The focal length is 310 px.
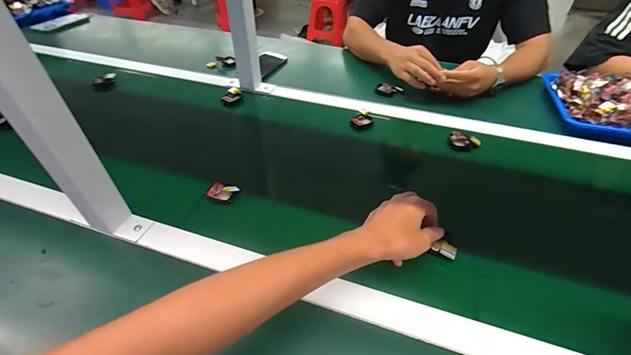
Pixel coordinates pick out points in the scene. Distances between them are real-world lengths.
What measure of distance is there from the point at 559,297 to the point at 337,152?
0.68 meters

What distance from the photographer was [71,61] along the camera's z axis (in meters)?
0.89

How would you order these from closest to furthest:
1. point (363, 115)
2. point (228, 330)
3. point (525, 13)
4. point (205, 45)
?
point (228, 330), point (363, 115), point (525, 13), point (205, 45)

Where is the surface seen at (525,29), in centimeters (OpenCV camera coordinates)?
(56.2, -39.6, 84.0)

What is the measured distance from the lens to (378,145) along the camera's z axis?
106.0 cm

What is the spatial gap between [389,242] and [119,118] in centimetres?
82.4

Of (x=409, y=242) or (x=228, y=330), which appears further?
(x=409, y=242)

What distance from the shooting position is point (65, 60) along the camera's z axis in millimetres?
890

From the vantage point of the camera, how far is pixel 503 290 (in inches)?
15.32

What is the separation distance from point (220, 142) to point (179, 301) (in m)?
0.66

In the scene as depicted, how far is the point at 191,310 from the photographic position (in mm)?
231

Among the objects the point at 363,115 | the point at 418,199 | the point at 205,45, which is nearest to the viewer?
the point at 418,199

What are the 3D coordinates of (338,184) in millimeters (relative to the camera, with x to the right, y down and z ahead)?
(77, 22, 1038)

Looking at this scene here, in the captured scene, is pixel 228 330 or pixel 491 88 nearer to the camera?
pixel 228 330

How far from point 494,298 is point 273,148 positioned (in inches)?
25.61

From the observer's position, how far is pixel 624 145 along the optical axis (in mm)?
598

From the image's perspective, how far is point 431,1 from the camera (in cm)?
88.5

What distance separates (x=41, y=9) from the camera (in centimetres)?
104.3

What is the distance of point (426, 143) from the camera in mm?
971

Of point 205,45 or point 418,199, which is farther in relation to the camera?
point 205,45

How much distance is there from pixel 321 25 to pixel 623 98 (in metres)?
2.43

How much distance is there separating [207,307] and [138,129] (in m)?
0.83

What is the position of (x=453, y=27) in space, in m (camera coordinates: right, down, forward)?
(0.402, -0.439, 0.916)
